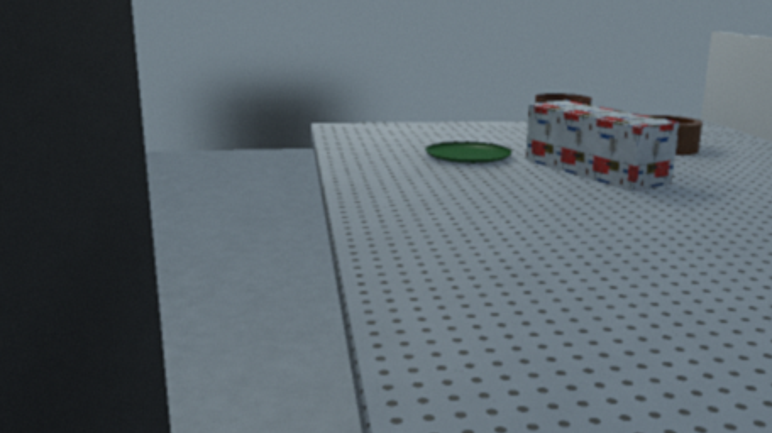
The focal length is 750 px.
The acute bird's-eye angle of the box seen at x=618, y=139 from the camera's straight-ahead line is 31°.
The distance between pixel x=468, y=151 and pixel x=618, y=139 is 27 cm.
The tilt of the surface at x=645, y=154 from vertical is 0°.
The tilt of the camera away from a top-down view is 73°.
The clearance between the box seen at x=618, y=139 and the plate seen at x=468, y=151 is 2 cm.
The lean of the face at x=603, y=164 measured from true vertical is 0°.
